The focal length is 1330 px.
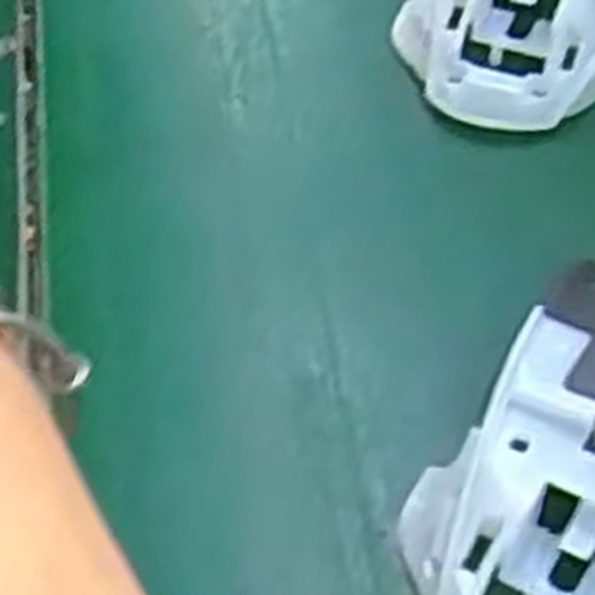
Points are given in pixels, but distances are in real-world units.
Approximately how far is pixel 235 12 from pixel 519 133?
95 millimetres

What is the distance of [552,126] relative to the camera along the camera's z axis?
14.51 inches

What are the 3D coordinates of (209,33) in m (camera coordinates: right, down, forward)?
(-0.026, -0.079, 0.399)

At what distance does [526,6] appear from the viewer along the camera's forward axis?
37.5 centimetres

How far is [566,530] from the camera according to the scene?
0.267 meters

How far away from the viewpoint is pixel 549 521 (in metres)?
0.270

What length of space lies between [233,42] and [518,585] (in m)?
0.193

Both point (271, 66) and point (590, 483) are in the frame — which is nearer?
point (590, 483)

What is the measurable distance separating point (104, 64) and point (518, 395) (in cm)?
19.1

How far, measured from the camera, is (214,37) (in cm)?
39.7

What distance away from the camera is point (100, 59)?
409mm

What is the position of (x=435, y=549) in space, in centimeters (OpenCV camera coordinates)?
(2.8, 5.1, 27.4)

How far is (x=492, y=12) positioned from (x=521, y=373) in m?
0.137

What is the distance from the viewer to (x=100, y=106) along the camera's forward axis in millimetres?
399

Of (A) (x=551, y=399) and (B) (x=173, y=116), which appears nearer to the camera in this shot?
(A) (x=551, y=399)

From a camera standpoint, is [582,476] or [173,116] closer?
[582,476]

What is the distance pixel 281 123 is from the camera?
1.248ft

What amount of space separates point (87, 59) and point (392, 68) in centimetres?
9.5

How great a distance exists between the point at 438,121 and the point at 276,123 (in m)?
0.045

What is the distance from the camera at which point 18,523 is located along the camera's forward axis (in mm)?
185

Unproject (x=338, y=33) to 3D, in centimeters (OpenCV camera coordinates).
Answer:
(1.2, -7.9, 40.3)
